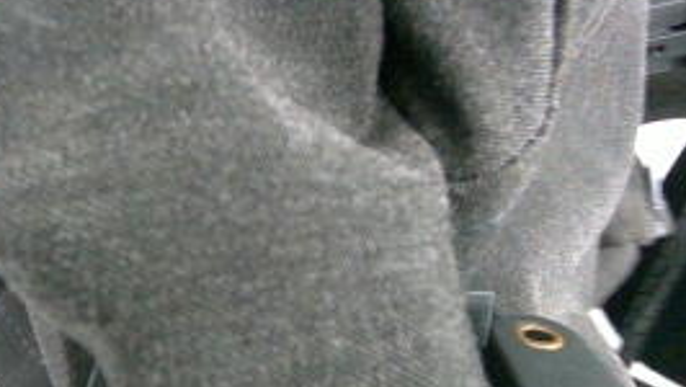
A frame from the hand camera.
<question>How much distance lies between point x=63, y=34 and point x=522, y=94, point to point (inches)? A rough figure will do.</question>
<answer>2</answer>
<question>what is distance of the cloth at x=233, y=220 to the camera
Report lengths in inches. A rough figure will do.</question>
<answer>2</answer>
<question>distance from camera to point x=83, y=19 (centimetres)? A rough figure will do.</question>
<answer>6</answer>
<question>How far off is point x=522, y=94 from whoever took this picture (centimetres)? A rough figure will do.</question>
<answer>8</answer>
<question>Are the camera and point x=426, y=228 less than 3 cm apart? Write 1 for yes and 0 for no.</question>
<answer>0</answer>
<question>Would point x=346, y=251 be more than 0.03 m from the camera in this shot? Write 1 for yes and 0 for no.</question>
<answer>1</answer>
